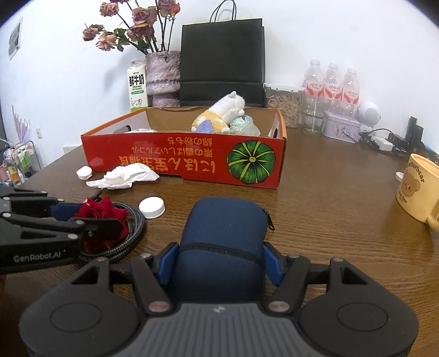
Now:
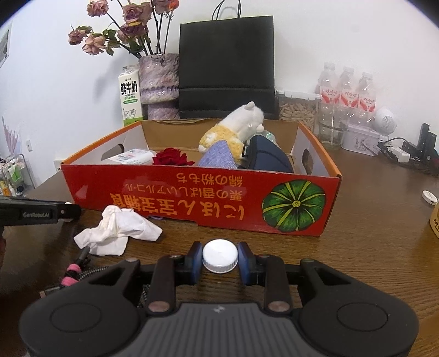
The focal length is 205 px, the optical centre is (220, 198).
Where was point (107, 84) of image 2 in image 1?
[116, 77]
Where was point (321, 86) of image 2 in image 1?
[307, 80]
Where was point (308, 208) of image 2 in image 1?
[262, 163]
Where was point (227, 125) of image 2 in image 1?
[214, 110]
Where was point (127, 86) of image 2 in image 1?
[134, 78]
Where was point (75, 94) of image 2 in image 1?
[85, 85]
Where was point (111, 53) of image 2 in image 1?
[121, 50]
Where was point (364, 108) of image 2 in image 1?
[348, 100]
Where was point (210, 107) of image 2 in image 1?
[206, 98]
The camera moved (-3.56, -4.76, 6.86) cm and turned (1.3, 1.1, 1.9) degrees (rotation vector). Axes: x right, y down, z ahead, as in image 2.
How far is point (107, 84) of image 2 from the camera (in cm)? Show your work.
Same point in image 1: (116, 77)
Lens distortion: too large to triangulate
Depth by eye ~ 63.5 cm
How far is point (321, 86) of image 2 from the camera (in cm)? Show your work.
Same point in image 1: (307, 80)
Lens distortion: too large to triangulate
Depth by eye ~ 44.6 cm
